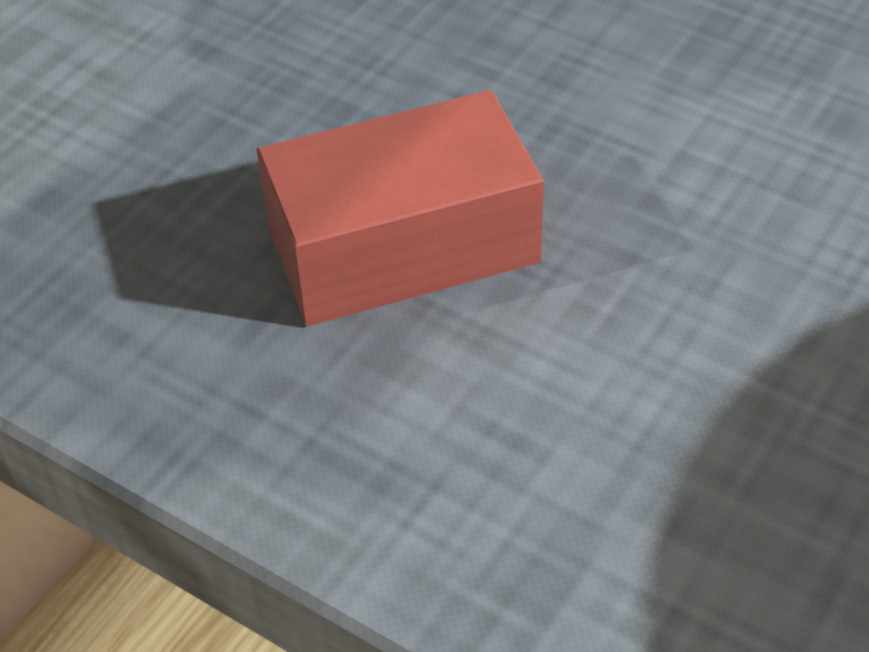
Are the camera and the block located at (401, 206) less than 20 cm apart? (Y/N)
N
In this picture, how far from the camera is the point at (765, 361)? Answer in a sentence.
The range from the camera to the point at (765, 361) is 33.5 cm.
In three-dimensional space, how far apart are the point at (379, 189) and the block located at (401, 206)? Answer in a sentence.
The actual distance between the point at (379, 189) and the block located at (401, 206) is close to 0.7 cm.
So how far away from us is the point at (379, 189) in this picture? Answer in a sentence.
The depth of the point at (379, 189) is 33.4 cm.
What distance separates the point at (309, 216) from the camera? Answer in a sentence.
By my estimate, the point at (309, 216) is 32.9 cm from the camera.
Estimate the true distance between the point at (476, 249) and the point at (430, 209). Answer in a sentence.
From the point at (476, 249) to the point at (430, 209) it is 1.9 cm.
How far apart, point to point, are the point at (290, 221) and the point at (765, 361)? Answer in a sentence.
The distance from the point at (290, 221) to the point at (765, 361) is 11.0 cm.
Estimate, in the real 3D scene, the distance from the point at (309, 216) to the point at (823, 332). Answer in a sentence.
A straight line from the point at (309, 216) to the point at (823, 332) would be 11.8 cm long.
